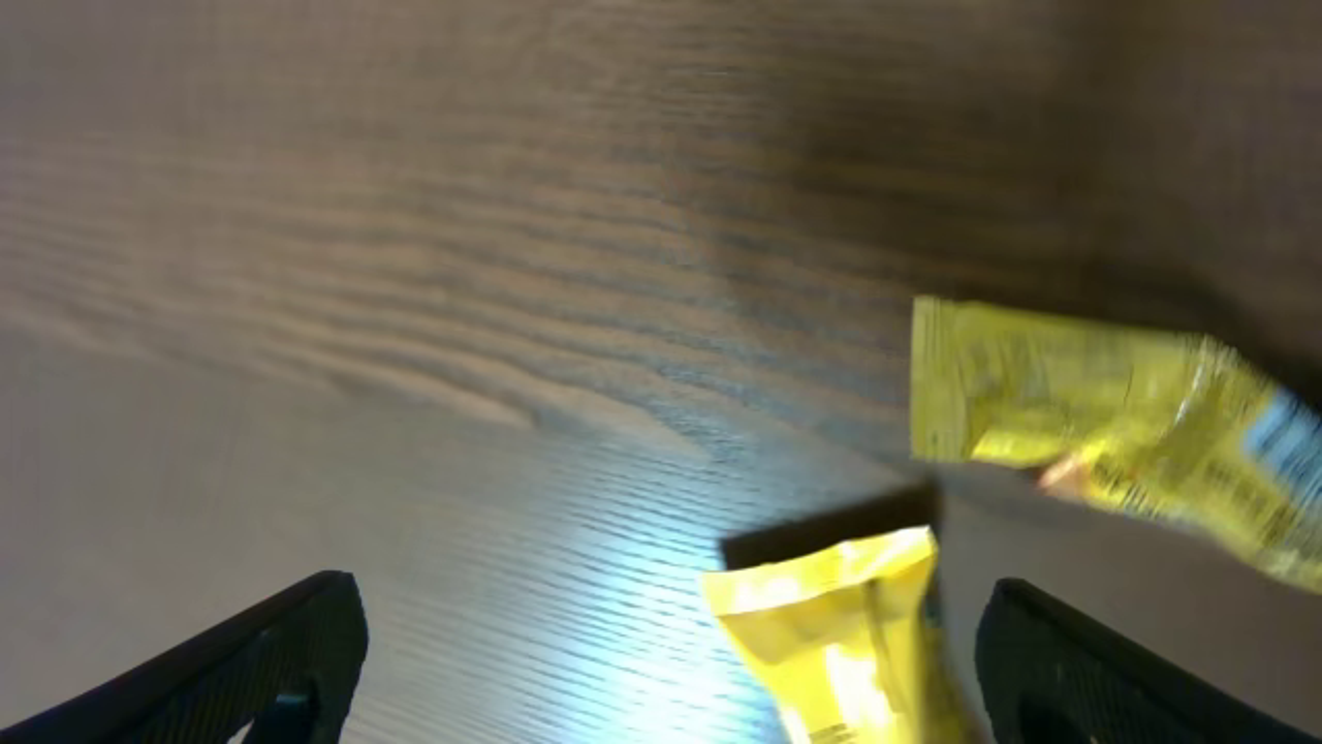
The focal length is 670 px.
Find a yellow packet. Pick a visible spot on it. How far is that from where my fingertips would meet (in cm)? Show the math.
Where the fingertips would meet: at (659, 610), depth ≈ 9.5 cm
Yellow packet: at (833, 633), depth ≈ 17.6 cm
Forward = object depth - fingertip depth = 17.6 - 9.5 = 8.1 cm
Right of the fingertips ≈ 4.5 cm
Down from the fingertips ≈ 3.5 cm
Straight-line distance = √(forward² + right² + down²) = √(8.1² + 4.5² + 3.5²) = 9.9 cm
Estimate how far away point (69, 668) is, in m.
0.278
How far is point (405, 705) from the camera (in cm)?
23.9
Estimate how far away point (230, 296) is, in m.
0.247
